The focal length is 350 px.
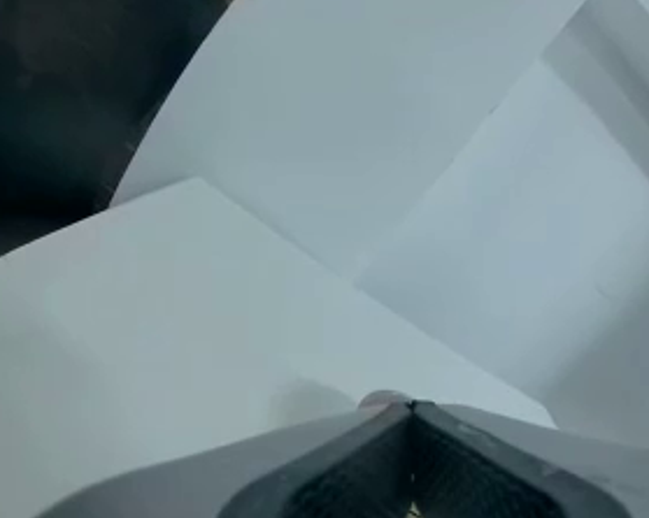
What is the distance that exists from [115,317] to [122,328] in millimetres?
11

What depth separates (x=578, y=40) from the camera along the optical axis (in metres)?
0.508

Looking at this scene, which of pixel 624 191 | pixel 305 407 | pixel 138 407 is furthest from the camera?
pixel 624 191

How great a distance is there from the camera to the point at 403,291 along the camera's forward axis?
2.454ft

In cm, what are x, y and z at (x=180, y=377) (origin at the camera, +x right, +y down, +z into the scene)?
(-10.1, 8.1, 23.9)

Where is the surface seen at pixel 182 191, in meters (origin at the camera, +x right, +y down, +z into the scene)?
(-0.181, -0.083, 0.439)

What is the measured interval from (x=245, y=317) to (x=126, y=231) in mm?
134

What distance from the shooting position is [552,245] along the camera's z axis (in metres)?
0.669

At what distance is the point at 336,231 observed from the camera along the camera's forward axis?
0.526m

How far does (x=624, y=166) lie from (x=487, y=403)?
0.603 metres

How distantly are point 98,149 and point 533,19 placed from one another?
2.366 ft

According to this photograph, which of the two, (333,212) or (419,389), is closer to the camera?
(419,389)

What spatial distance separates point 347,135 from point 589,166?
0.541m

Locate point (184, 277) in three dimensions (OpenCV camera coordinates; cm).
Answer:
(-12.8, 1.8, 32.3)

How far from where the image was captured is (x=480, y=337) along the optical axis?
77.2cm

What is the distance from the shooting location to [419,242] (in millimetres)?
704

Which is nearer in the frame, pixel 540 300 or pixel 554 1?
pixel 554 1

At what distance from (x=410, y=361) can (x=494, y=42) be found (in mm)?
471

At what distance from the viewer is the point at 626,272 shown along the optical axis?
2.188 ft

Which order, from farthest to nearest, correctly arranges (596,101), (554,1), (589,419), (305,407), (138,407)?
(589,419)
(596,101)
(554,1)
(305,407)
(138,407)

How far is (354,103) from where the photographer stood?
46.2 centimetres

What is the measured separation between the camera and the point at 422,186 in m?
0.490
